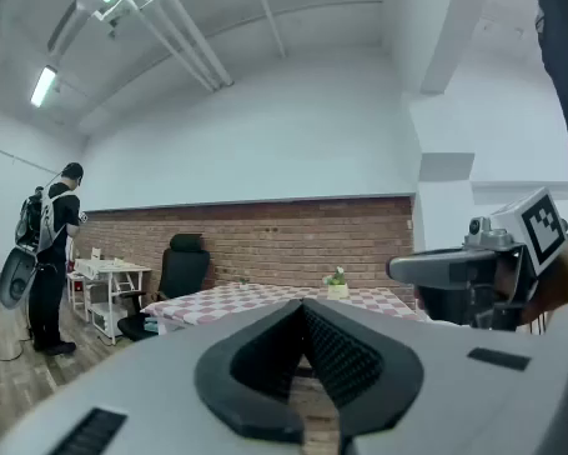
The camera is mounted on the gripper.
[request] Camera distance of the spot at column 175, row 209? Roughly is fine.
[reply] 190 cm.
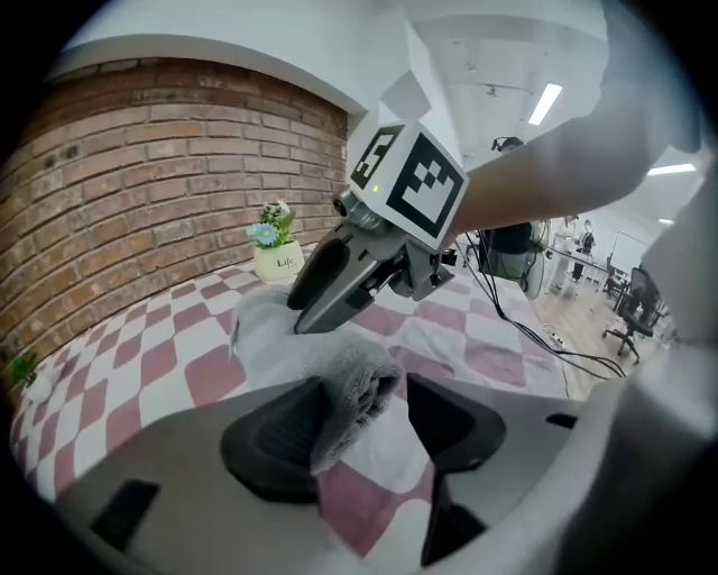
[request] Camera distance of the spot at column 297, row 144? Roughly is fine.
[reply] 54 cm.
